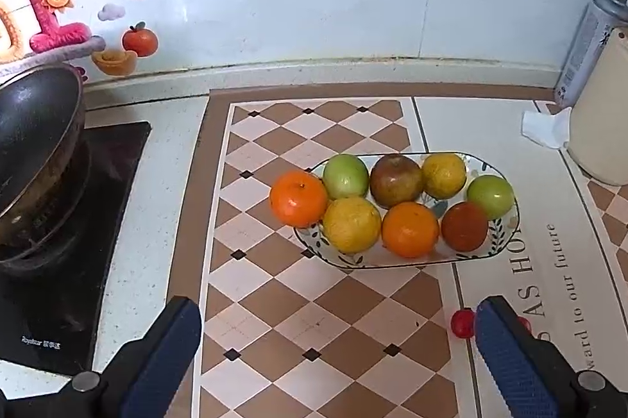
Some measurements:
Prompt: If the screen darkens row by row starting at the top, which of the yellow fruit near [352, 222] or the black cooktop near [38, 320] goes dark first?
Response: the yellow fruit

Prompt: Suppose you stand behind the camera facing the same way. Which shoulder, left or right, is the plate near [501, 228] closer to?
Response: right

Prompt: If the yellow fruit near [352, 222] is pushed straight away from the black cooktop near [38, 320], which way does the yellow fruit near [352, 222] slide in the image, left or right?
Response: right

